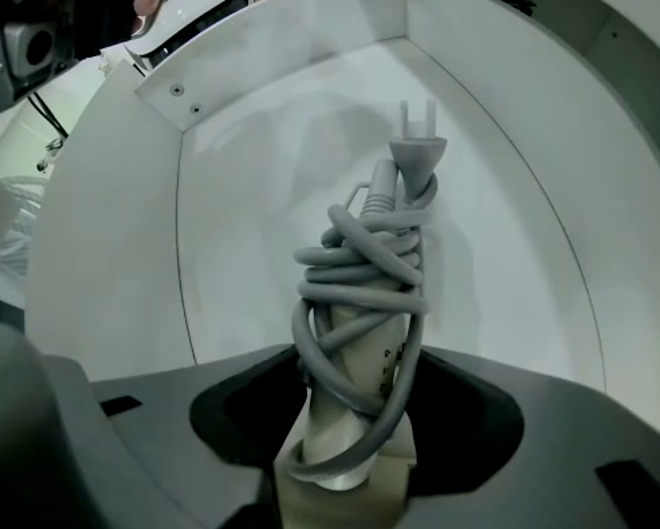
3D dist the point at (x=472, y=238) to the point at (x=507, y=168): 6 cm.
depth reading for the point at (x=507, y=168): 10 cm.
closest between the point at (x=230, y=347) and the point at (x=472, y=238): The point at (x=472, y=238).
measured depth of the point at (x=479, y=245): 10 cm.
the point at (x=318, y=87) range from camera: 15 cm.
